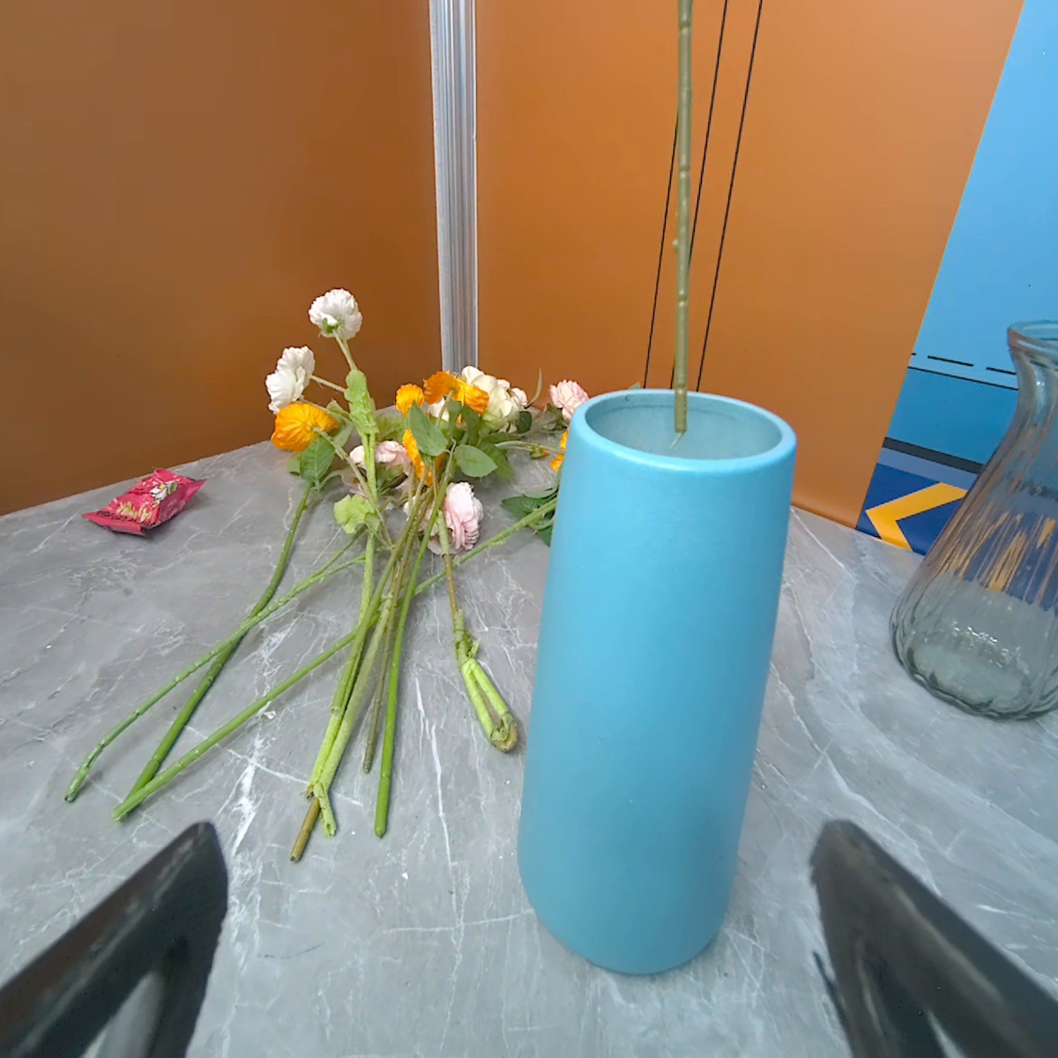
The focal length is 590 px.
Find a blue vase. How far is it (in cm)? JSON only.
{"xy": [655, 687], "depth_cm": 18.9}
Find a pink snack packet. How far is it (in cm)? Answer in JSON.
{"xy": [146, 501], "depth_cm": 55.1}
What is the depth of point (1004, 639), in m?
0.356
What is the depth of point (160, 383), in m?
0.685
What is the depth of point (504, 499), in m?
0.616
